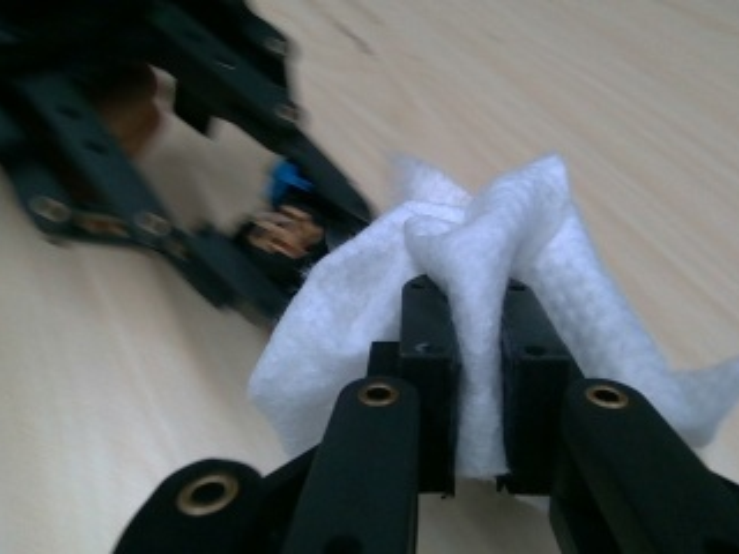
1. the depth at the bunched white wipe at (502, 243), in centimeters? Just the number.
9.3
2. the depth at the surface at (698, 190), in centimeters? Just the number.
23.6
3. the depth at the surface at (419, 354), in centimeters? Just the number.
7.3
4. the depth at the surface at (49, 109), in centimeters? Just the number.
13.2
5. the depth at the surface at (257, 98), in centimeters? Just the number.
15.6
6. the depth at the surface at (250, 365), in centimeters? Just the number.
18.6
